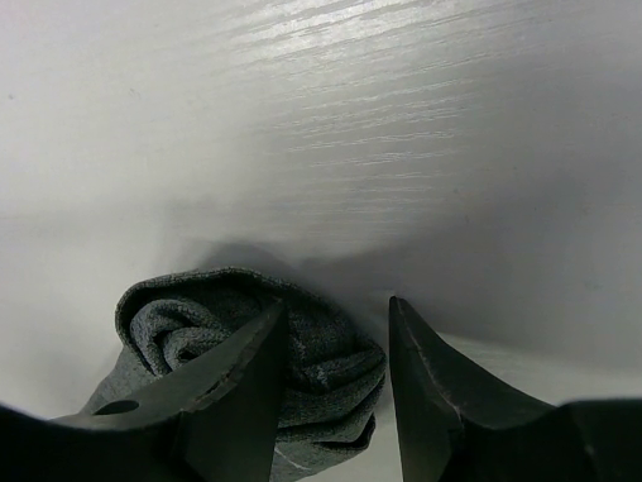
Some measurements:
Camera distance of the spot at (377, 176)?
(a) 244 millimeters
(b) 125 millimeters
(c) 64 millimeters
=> (b) 125 millimeters
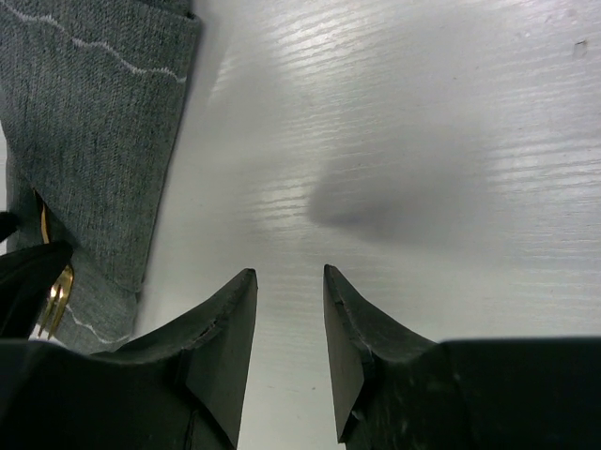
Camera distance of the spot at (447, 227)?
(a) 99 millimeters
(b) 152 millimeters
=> (b) 152 millimeters
